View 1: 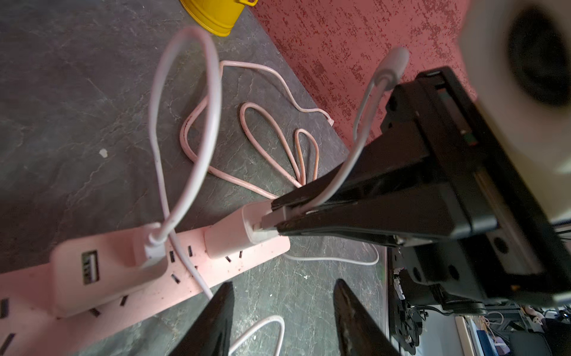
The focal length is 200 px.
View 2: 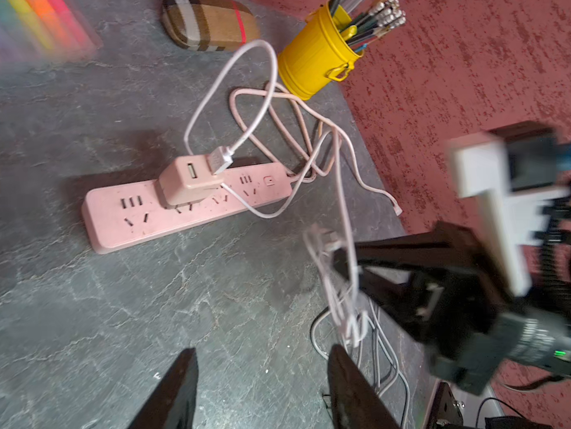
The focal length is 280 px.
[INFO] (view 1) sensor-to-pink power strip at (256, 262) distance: 19.0 centimeters
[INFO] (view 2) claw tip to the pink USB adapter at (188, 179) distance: 14.3 centimeters
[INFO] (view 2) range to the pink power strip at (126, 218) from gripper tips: 16.4 centimeters
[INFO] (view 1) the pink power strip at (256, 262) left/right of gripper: left
